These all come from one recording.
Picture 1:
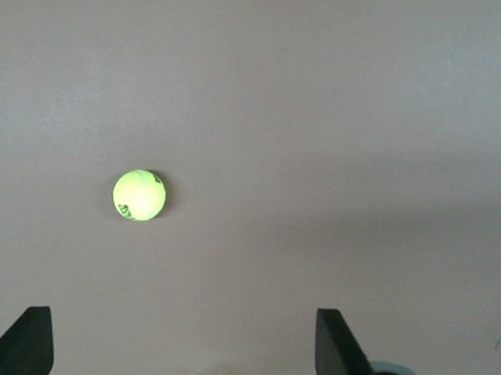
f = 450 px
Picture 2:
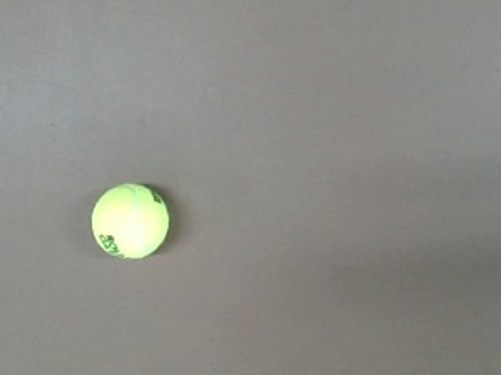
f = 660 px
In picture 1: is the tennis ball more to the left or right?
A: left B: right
A
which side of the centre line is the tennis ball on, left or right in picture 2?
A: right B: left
B
